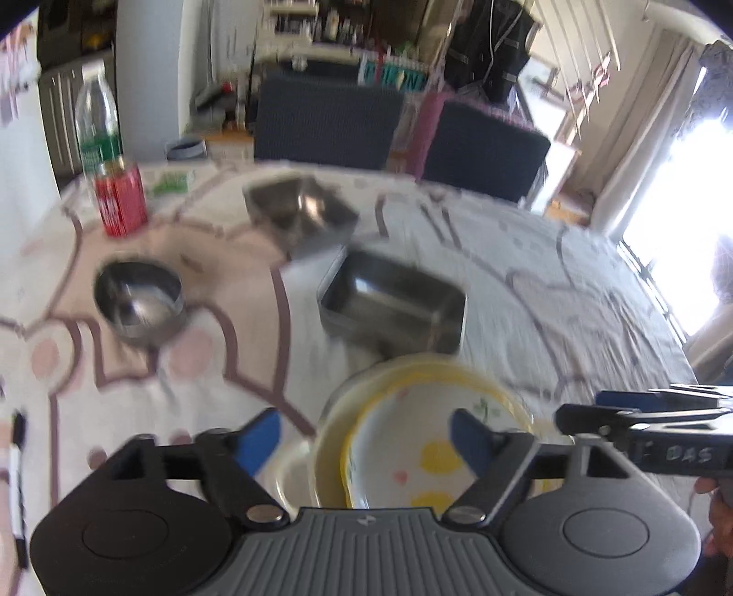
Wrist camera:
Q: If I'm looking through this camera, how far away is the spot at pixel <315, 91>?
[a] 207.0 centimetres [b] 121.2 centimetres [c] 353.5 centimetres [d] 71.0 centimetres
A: [d] 71.0 centimetres
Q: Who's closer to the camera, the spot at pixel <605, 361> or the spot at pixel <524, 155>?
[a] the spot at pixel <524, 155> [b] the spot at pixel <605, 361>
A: [b] the spot at pixel <605, 361>
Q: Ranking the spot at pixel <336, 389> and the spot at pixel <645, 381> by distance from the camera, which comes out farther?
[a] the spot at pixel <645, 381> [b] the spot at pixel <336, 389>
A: [a] the spot at pixel <645, 381>
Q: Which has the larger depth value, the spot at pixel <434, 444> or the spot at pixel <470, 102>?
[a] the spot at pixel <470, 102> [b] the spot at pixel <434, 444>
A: [a] the spot at pixel <470, 102>
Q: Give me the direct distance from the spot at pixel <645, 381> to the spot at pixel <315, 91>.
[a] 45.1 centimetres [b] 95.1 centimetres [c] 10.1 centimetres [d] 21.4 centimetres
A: [b] 95.1 centimetres
